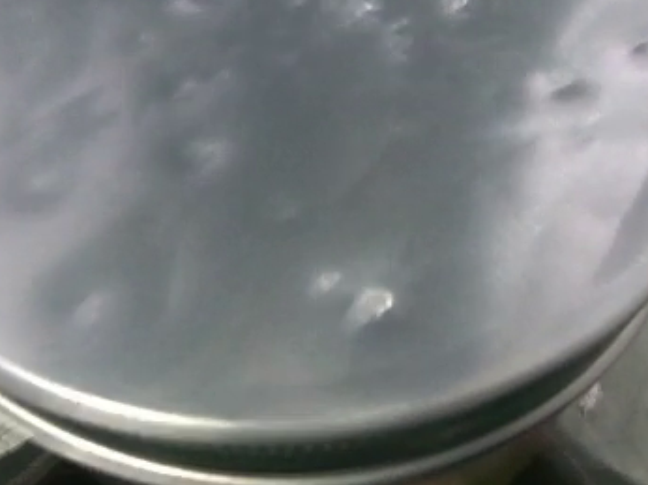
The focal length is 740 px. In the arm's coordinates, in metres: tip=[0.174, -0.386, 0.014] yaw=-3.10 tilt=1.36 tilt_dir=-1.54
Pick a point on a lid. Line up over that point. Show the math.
Lid: at (225, 156)
Going straight down, the gripper lands at: (329, 415)
Error right in the image ≈ -0.008 m
Error up in the image ≈ -0.009 m, after correcting for the viewing angle (in raw pixels, the point is above the landing spot)
Image right, in the arm's axes = (cos(yaw), sin(yaw)) = (cos(-3.10), sin(-3.10)) = (-0.999, -0.042)
Image up, in the arm's axes = (-sin(yaw), cos(yaw)) = (0.042, -0.999)
Move = error right × image right + error up × image up = -0.008 × (-0.999, -0.042) + (-0.009) × (0.042, -0.999) = (0.008, 0.009) m
New position = tip + move = (0.174, -0.386) + (0.008, 0.009) = (0.182, -0.377) m
Length of the move = √(0.008² + 0.009²) = 0.012 m
Lined up already (within 0.02 m)? 0.012 < 0.02, so yes
